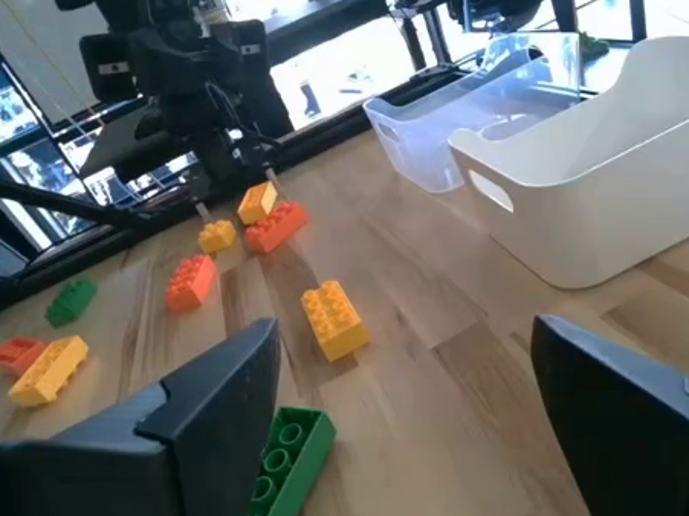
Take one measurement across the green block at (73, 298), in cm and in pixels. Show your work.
Physical span ≈ 6.4 cm
Edge pixels: (54, 325), (87, 281)
Span in pixels = √((87 − 54)² + (325 − 281)²) = 55 px
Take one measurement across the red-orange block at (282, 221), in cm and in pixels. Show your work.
Physical span ≈ 7.3 cm
Edge pixels: (249, 247), (303, 206)
Span in pixels = √((303 − 249)² + (247 − 206)²) = 68 px
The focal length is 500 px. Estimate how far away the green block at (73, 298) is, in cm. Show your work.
Distance = focal length × physical span ÷ span in pixels = 500 × 6.4 ÷ 55 = 58.2 cm
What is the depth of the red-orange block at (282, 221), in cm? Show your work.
Distance = focal length × physical span ÷ span in pixels = 500 × 7.3 ÷ 68 = 53.7 cm
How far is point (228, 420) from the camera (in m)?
0.076
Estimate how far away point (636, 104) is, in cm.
40.6
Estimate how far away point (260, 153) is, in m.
0.742
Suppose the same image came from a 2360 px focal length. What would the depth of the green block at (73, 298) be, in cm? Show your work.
Distance = focal length × physical span ÷ span in pixels = 2360 × 6.4 ÷ 55 = 274.6 cm
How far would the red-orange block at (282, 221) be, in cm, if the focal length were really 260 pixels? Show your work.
Distance = focal length × physical span ÷ span in pixels = 260 × 7.3 ÷ 68 = 27.9 cm
